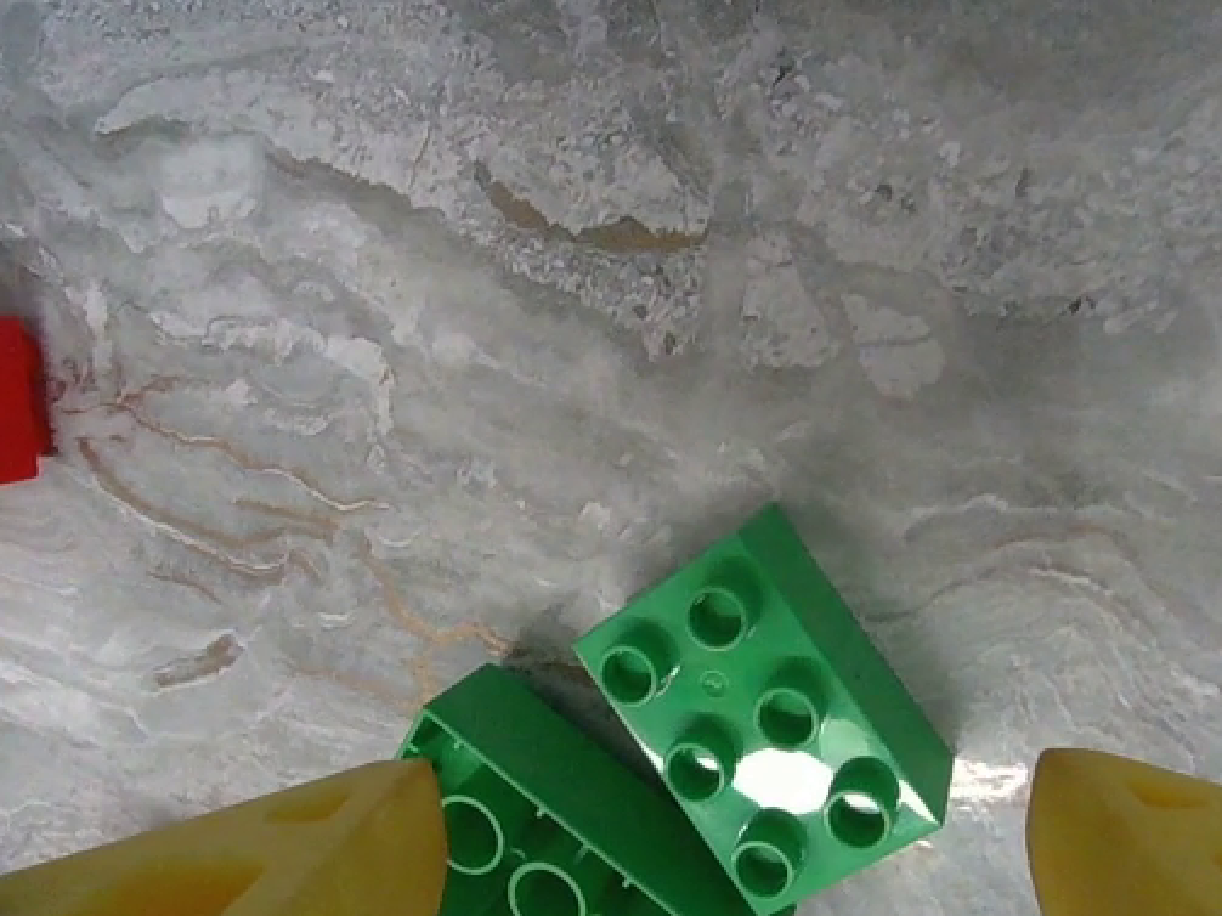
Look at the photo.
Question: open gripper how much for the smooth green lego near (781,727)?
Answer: about 3.5 cm

